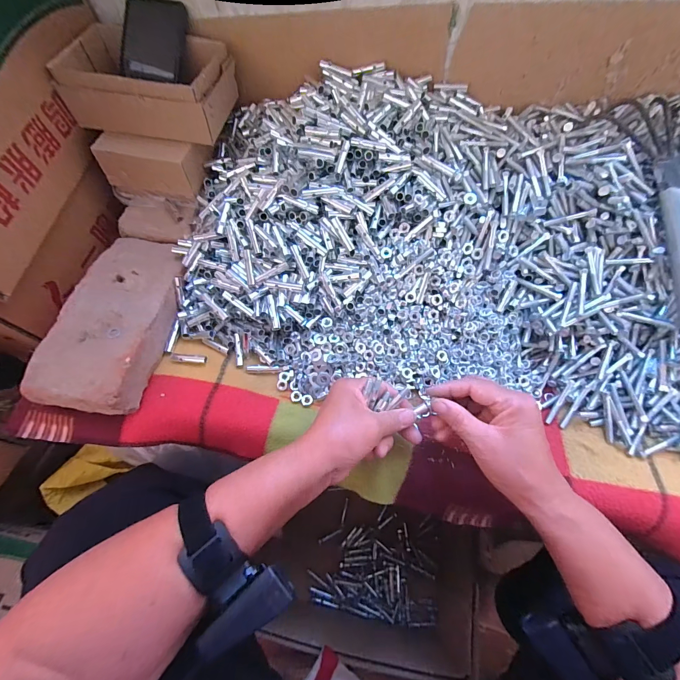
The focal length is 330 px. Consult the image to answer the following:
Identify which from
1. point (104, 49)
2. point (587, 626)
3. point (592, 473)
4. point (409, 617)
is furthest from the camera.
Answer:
point (409, 617)

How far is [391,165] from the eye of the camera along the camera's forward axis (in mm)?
416

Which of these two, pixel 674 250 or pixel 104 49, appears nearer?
pixel 674 250

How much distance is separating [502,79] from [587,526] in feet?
1.69

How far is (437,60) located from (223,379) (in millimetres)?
496

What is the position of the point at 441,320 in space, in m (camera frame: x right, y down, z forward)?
(0.125, -0.024, 0.402)

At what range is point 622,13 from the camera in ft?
1.18

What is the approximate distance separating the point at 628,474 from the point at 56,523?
0.57 metres

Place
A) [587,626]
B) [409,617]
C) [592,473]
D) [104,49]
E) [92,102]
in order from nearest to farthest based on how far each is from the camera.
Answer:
[587,626], [592,473], [92,102], [104,49], [409,617]

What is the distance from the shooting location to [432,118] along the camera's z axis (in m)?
0.43

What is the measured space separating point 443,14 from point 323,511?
0.85 m

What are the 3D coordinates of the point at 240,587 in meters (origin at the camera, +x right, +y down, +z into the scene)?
(-0.075, 0.187, 0.247)

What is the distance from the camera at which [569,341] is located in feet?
1.28

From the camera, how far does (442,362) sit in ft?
1.31

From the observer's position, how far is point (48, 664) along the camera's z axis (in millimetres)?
196

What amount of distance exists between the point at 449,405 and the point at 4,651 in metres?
0.35

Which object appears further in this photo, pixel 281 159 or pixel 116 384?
pixel 281 159

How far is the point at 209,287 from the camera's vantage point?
1.374 ft

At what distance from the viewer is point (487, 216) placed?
1.266ft

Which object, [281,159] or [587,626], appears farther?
[281,159]

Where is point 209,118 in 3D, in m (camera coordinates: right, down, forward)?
(-0.163, -0.278, 0.410)

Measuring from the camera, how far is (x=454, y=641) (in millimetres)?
559

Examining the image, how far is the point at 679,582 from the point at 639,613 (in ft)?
0.36
